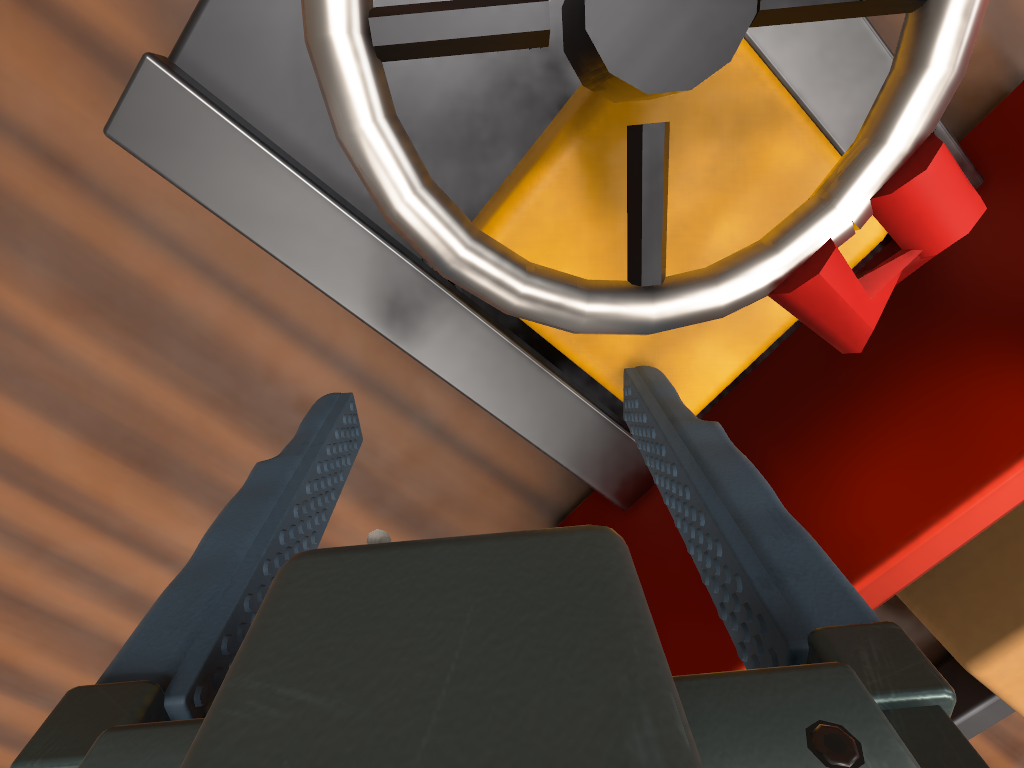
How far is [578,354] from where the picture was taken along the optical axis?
0.536ft

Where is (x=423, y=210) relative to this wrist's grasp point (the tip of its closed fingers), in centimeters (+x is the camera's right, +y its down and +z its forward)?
(-1.0, -3.8, -6.6)

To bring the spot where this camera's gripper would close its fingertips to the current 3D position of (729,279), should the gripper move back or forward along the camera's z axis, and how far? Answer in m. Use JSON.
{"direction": "back", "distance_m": 0.057}

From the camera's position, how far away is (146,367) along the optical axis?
0.239m

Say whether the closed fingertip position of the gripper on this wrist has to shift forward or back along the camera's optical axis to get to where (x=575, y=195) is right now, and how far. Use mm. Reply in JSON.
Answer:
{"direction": "back", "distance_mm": 24}

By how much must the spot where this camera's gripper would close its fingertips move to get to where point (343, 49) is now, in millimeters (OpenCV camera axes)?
(-21, -61, -77)

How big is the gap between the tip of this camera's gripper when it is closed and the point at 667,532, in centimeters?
9.5

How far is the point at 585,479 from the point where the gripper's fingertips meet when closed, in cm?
8.2

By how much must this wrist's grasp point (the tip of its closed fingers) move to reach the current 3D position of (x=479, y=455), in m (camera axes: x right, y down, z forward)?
(-0.009, 0.028, 0.099)

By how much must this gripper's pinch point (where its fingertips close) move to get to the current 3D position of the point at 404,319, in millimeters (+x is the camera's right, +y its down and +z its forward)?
(-33, -30, 32)

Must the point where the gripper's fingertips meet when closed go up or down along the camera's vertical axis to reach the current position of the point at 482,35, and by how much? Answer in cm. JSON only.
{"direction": "up", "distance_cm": 6.5}

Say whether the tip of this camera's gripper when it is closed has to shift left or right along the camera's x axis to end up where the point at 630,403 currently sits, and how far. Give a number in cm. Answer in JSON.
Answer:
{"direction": "right", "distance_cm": 4.0}

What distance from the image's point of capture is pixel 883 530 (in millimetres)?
148

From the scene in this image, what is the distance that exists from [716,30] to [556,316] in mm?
54

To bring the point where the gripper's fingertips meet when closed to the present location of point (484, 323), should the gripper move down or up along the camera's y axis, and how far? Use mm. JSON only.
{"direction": "up", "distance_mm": 28}

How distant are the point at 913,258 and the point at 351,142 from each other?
11.0 cm

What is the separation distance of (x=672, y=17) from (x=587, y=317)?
2.04 inches

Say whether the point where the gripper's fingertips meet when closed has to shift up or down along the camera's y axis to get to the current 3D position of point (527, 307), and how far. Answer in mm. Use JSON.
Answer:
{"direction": "up", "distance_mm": 22}

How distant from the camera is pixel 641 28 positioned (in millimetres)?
87

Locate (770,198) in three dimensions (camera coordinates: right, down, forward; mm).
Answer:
(69, -50, 148)
